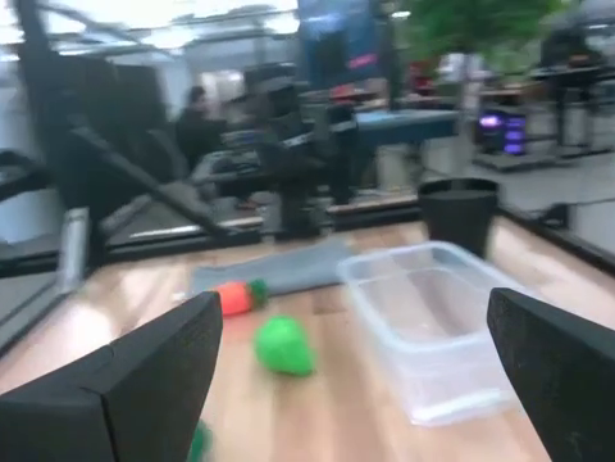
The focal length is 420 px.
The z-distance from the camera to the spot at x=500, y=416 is 313 mm.
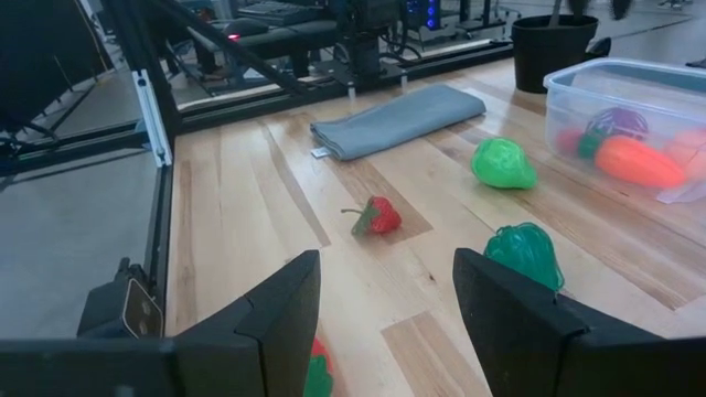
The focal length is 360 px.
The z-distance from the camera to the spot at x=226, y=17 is 1279 mm.
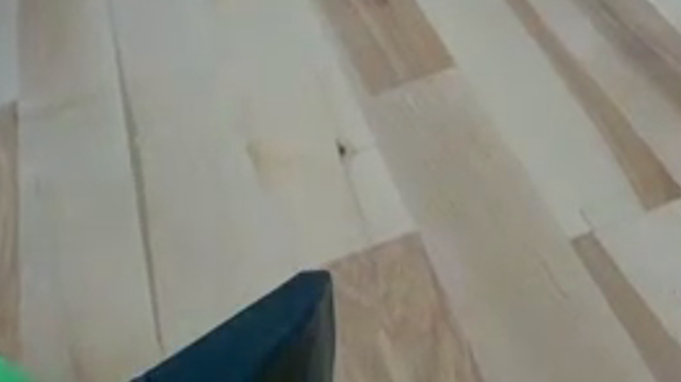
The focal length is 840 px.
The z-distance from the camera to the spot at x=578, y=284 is 261 mm.
